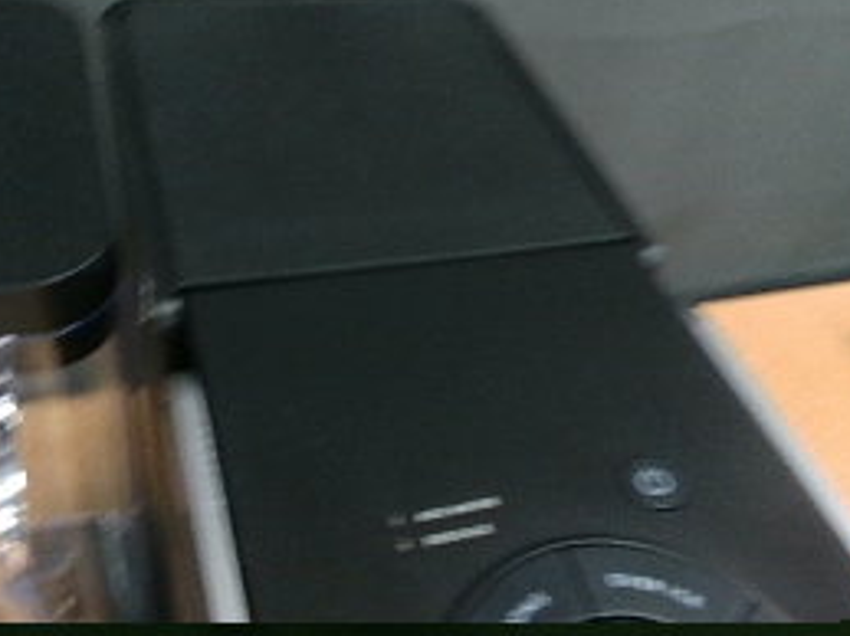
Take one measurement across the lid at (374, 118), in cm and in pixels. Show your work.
Real span: about 11.3 cm
Edge pixels: (130, 147), (541, 99)
Span in the image = sqrt((541 - 130)^2 + (147 - 99)^2) = 414 px
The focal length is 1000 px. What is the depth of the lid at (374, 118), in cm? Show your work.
Depth = focal length * real span / span in the image = 1000 * 11.3 / 414 = 27.3 cm
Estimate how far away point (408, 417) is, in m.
0.192
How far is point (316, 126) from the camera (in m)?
0.259
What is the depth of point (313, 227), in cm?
22.9
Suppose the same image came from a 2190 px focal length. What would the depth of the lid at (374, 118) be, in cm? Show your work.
Depth = focal length * real span / span in the image = 2190 * 11.3 / 414 = 59.8 cm
